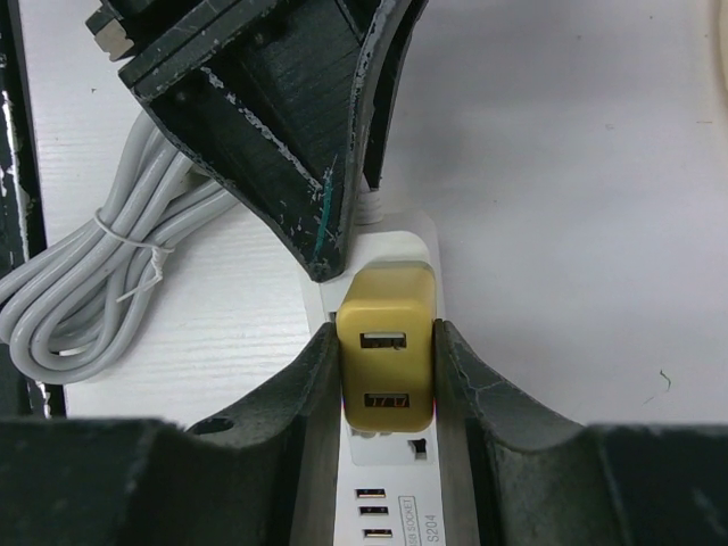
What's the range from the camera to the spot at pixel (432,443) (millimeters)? About 185 millimeters.
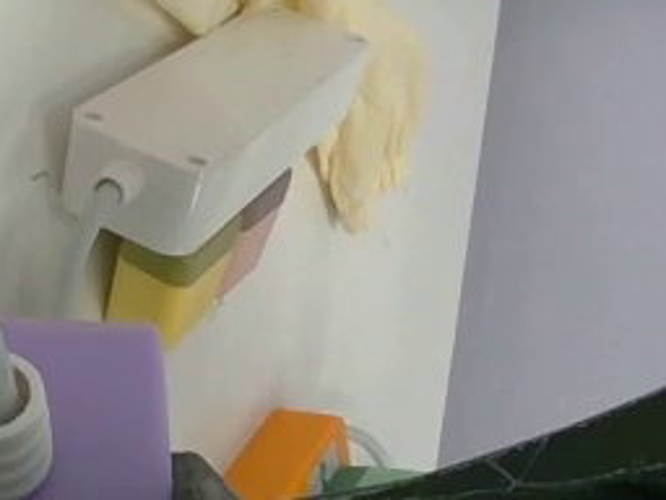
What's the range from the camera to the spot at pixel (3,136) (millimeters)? About 324 millimeters.
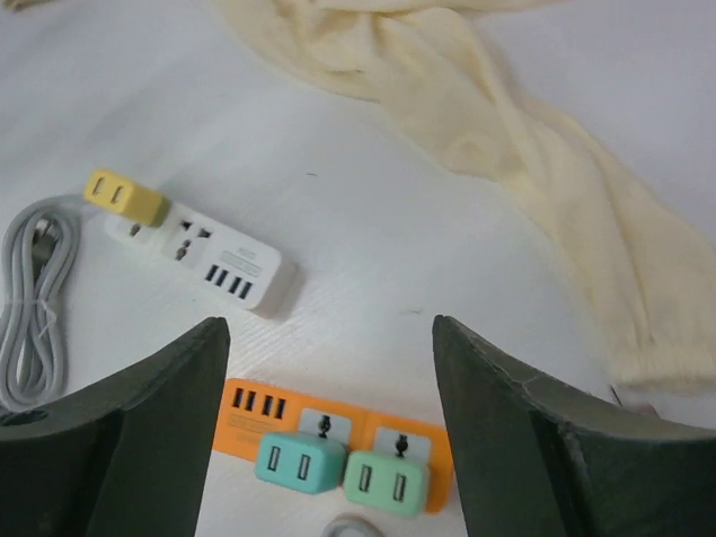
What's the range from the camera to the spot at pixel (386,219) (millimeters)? About 368 millimeters.
